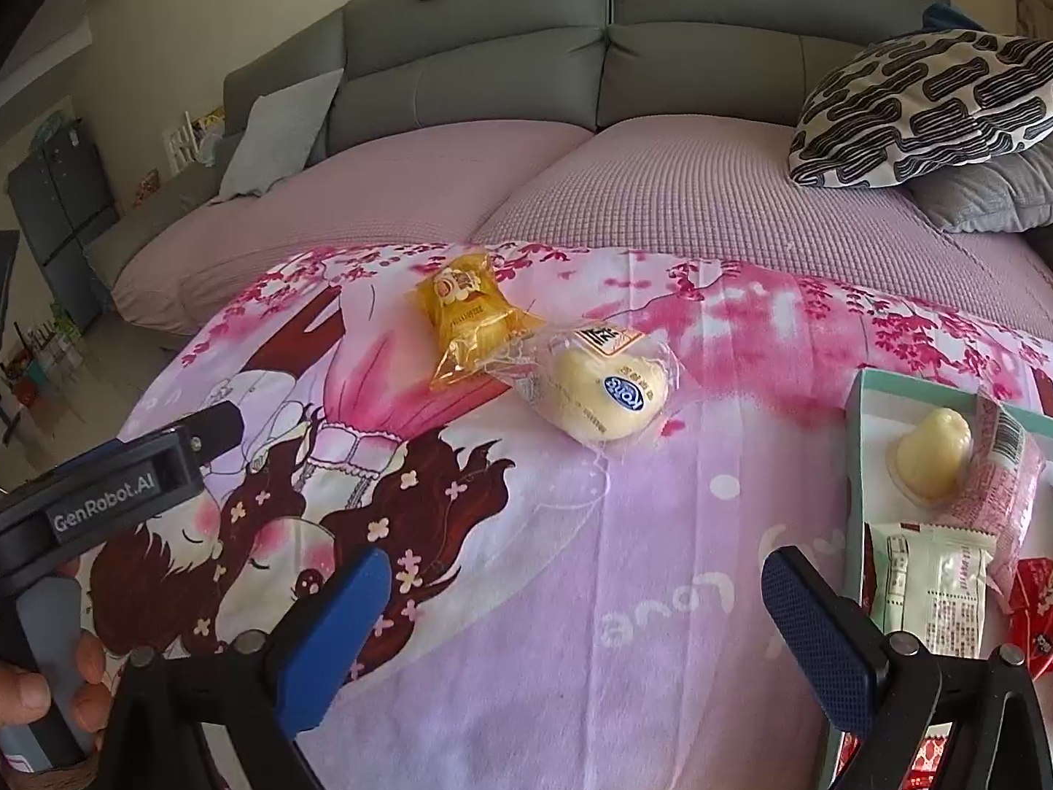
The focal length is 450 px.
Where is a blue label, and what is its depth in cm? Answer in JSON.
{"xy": [623, 389], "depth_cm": 18.2}
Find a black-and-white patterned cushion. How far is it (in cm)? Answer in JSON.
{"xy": [874, 119], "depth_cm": 30.7}
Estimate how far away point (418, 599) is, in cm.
17.6
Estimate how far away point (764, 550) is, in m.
0.173
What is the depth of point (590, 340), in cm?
20.0
